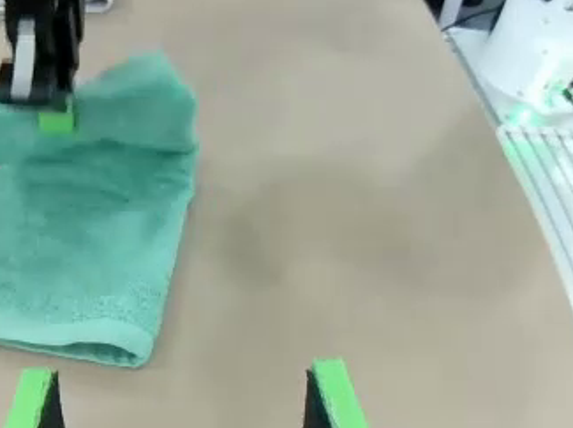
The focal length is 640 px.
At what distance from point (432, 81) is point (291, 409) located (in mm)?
405

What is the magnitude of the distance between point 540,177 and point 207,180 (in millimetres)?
492

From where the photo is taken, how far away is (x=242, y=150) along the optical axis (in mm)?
549

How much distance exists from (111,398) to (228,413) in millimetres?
74

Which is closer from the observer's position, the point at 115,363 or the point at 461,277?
the point at 115,363

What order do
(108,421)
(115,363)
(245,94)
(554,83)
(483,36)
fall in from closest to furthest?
(108,421) < (115,363) < (245,94) < (554,83) < (483,36)

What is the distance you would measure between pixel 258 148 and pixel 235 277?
141mm

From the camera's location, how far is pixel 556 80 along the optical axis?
85.9 centimetres

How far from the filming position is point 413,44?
70.9 centimetres

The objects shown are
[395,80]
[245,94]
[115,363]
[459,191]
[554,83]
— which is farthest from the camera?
[554,83]

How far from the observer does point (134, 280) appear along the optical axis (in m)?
0.440

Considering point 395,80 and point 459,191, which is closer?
point 459,191

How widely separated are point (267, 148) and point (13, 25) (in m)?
0.301

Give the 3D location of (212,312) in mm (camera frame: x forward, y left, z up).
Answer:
(434, 50, -68)

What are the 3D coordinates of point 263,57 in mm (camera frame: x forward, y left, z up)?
(650, 21, 162)

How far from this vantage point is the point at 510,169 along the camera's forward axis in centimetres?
58.3

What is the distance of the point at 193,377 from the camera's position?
398 millimetres

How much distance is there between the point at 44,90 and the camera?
0.295m

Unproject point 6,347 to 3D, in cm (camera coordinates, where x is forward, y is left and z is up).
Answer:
(39.1, 18.5, -9.0)

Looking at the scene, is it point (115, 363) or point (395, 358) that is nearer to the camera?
point (115, 363)

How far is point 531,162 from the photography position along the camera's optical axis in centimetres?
82.0

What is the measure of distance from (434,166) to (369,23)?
24.0cm

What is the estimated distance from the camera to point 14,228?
1.496 ft
